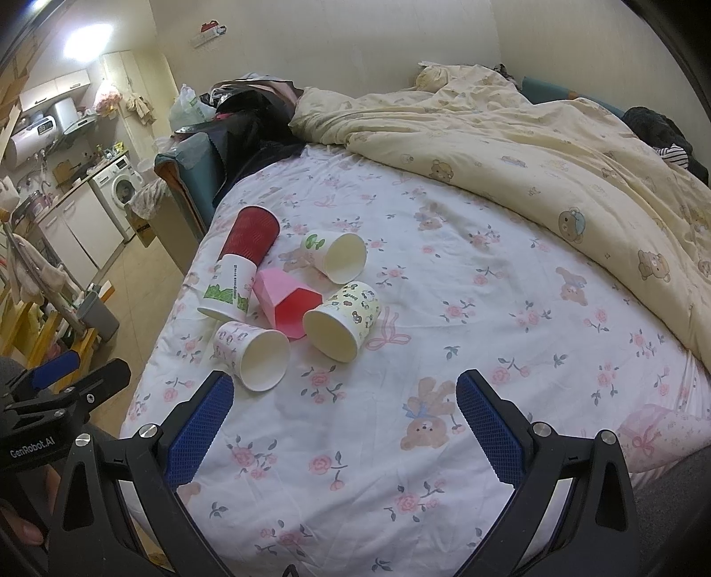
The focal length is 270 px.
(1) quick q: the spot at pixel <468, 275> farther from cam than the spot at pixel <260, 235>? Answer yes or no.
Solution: no
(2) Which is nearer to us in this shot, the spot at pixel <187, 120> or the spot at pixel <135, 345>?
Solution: the spot at pixel <187, 120>
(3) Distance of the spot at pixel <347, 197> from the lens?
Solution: around 55.3 cm
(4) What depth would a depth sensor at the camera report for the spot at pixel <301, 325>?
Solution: around 31.9 cm
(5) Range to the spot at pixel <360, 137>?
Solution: around 67.2 cm
